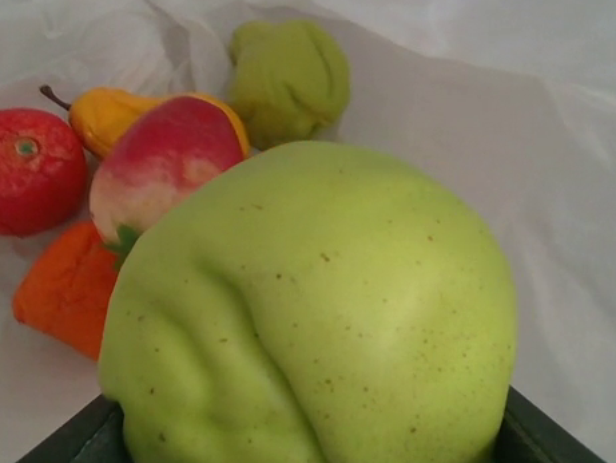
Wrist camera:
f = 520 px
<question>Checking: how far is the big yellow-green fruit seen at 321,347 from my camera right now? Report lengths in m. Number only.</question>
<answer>0.071</answer>
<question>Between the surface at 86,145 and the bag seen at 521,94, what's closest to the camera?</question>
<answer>surface at 86,145</answer>
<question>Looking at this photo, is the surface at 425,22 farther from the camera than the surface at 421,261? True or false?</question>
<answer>true</answer>
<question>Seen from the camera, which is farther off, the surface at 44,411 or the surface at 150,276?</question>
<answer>surface at 44,411</answer>
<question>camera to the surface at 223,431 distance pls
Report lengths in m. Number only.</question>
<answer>0.075</answer>
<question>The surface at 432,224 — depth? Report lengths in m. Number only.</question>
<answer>0.081</answer>
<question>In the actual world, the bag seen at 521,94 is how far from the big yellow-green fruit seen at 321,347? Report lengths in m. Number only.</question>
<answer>0.384</answer>
